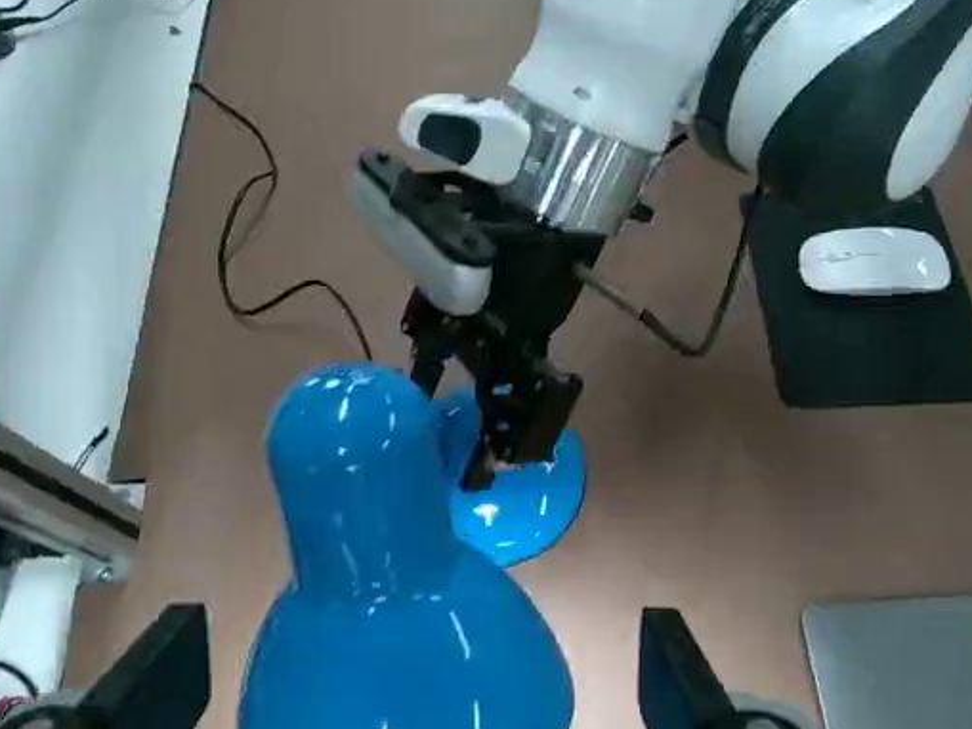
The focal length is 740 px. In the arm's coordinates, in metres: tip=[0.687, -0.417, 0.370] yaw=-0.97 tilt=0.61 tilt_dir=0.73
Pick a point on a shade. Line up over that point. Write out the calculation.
Shade: pixel (409, 676)
Where the gripper would land: (464, 659)
Offset right in the image ≈ -0.016 m
Offset up in the image ≈ -0.005 m
Image right, in the arm's axes = (cos(yaw), sin(yaw)) = (cos(-0.97), sin(-0.97)) = (0.565, -0.825)
Image up, in the arm's axes = (-sin(yaw), cos(yaw)) = (0.825, 0.565)
Move = offset right × image right + offset up × image up = -0.016 × (0.565, -0.825) + (-0.005) × (0.825, 0.565) = (-0.013, 0.010) m
New position = tip + move = (0.687, -0.417) + (-0.013, 0.010) = (0.674, -0.407) m
Length of the move = √((-0.013)² + 0.010²) = 0.016 m
Lined up before moving (within 0.02 m)? 0.016 < 0.02, so yes
